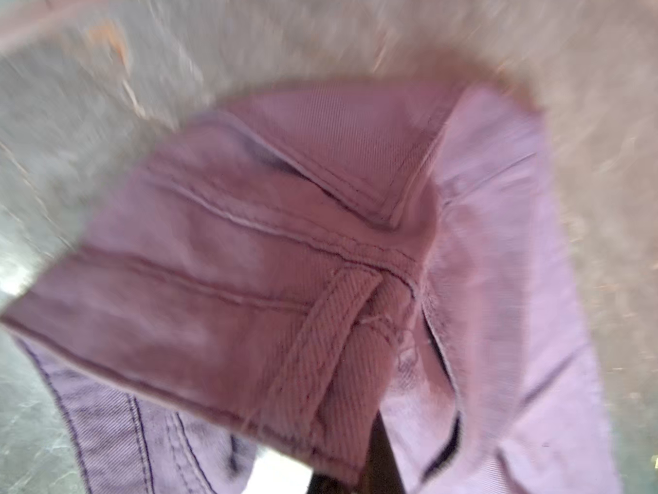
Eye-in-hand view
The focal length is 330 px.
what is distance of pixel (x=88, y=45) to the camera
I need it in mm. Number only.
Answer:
155
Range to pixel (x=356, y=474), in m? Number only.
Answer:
0.069
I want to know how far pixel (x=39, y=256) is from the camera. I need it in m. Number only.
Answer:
0.167
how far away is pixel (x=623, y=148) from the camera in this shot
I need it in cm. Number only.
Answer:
26.6
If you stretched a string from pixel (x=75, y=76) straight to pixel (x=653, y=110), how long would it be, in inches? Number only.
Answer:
16.8
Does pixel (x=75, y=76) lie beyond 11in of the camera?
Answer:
No
